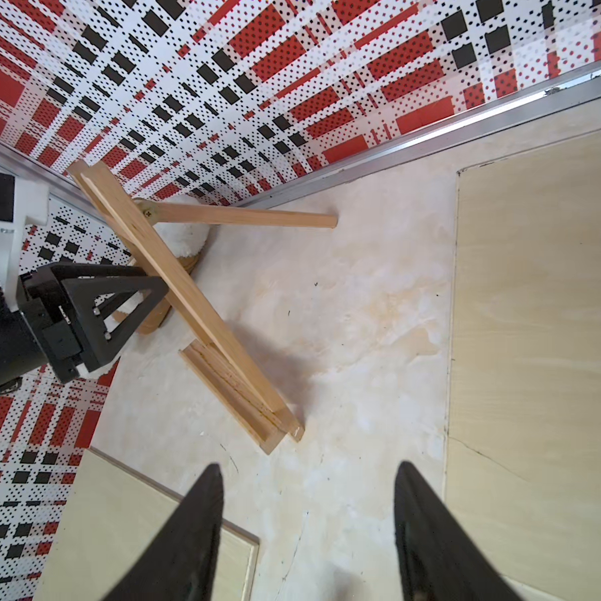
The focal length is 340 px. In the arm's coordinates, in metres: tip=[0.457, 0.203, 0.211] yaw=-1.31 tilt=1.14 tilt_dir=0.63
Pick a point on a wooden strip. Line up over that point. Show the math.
Wooden strip: pixel (96, 180)
Where the gripper would land: (480, 506)
Gap right in the image ≈ -0.128 m
Gap up in the image ≈ 0.160 m
Image right, in the arm's axes = (cos(yaw), sin(yaw)) = (cos(-1.31), sin(-1.31)) = (0.258, -0.966)
Image up, in the arm's axes = (-sin(yaw), cos(yaw)) = (0.966, 0.258)
Move = gap right × image right + gap up × image up = -0.128 × (0.258, -0.966) + 0.160 × (0.966, 0.258) = (0.122, 0.165) m
New position = tip + move = (0.457, 0.203) + (0.122, 0.165) = (0.579, 0.368) m
Distance to move = √(0.122² + 0.165²) = 0.205 m
Lined up before the move (within 0.02 m)? 0.205 ≥ 0.02, so no
